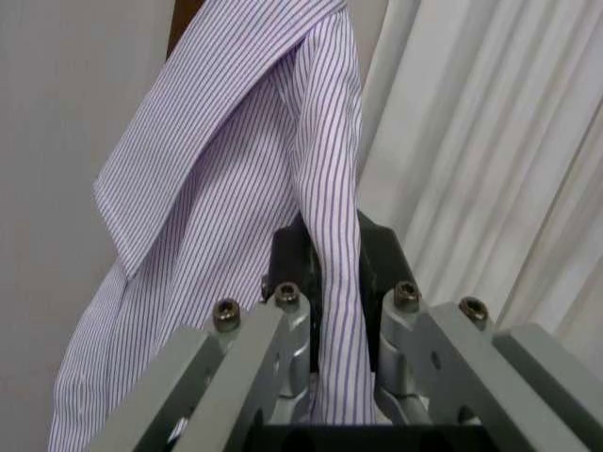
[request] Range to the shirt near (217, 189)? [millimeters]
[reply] about 146 millimeters
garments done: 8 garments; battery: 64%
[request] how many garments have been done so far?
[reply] 8 garments have been done.
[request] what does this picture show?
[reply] a robot gripper is holding a piece of striped fabric that looks like a shirt, with a pale curtain-like cloth behind it.
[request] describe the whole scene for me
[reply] a grey metal gripper with black fingertips reaches up from the bottom of the view and has striped purple and white cloth between its fingers. the cloth hangs in folds and spreads out to the left, against a plain greyish surface. on the right there's pleated off-white material that looks like a curtain.
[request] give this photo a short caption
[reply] a gripper pinching a purple and white striped garment.
